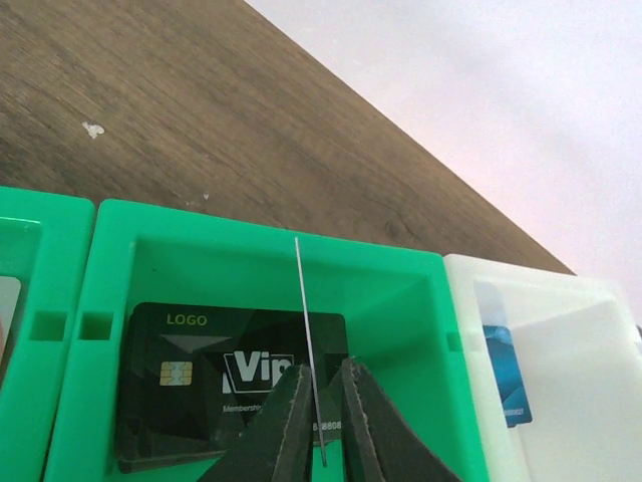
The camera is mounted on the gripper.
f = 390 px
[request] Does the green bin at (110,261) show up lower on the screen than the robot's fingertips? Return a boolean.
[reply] false
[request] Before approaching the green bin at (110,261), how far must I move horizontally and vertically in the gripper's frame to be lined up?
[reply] 0.056 m left, 0.025 m up
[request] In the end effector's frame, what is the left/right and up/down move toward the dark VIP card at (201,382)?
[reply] 0.048 m left, 0.039 m down
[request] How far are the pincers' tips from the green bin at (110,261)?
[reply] about 0.064 m
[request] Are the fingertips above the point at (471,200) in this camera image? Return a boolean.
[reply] false
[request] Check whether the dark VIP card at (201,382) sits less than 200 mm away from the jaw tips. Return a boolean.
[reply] true
